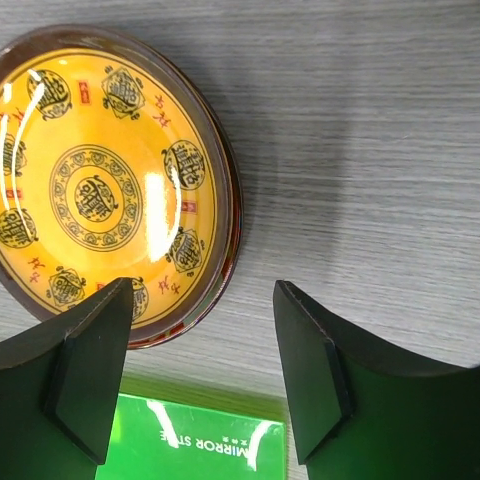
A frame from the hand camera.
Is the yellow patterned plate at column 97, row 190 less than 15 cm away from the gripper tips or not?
Yes.

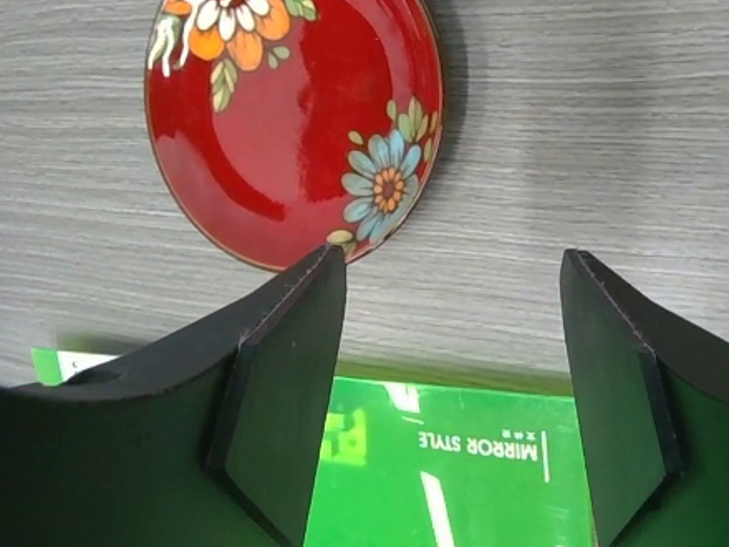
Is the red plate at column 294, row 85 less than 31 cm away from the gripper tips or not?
Yes.

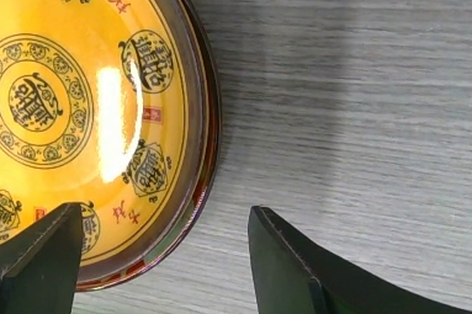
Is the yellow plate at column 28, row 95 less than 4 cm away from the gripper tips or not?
No.

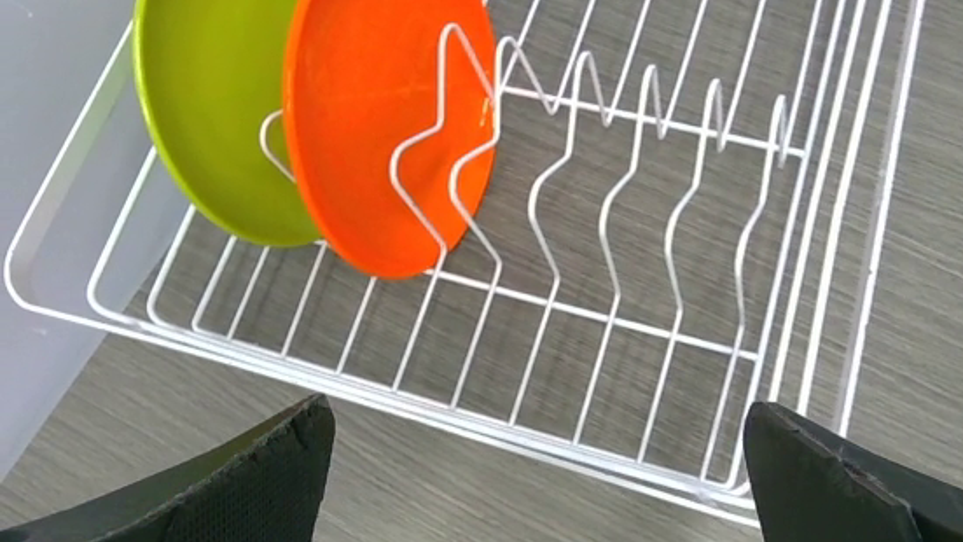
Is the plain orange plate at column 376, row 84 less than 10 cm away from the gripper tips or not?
No.

